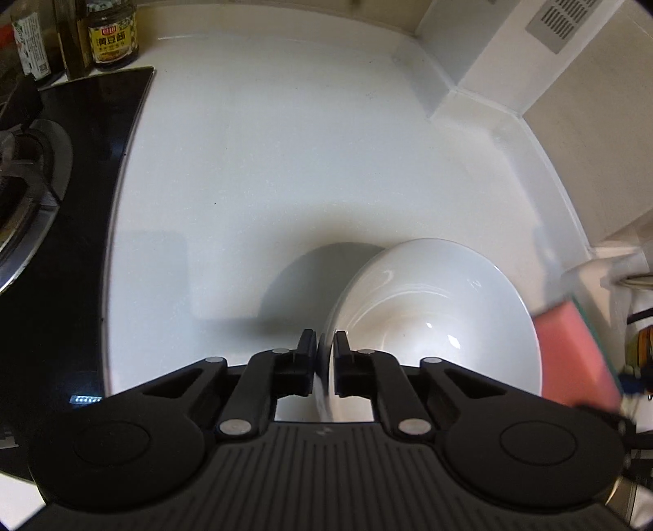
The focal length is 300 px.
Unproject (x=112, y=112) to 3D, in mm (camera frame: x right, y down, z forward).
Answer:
(-213, -153, 217)

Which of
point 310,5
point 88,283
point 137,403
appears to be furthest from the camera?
point 310,5

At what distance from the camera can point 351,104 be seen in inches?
12.55

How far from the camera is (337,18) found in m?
0.321

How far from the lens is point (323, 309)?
0.715ft

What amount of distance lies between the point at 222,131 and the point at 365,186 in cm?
14.3

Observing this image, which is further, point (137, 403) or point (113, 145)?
point (113, 145)

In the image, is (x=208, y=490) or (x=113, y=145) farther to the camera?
(x=113, y=145)

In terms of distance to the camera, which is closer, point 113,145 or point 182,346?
point 182,346

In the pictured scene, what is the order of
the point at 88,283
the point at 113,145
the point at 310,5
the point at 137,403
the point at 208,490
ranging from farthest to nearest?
the point at 310,5, the point at 113,145, the point at 88,283, the point at 137,403, the point at 208,490

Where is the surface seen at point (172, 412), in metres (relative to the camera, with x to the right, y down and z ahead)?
(-0.038, 0.035, 0.061)

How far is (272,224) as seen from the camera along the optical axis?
231mm

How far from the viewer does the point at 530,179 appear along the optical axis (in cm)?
36.0

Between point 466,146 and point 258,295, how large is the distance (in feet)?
1.100

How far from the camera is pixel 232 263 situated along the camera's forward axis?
0.686 ft

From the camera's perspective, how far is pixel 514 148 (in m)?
0.378

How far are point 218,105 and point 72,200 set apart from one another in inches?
6.59

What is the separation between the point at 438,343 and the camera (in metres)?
0.194

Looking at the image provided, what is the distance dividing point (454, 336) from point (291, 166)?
0.191 m

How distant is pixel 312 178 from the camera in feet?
0.851

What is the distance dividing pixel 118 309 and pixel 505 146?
1.709 feet

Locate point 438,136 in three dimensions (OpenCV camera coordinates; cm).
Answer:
(14.2, -16.8, 34.8)
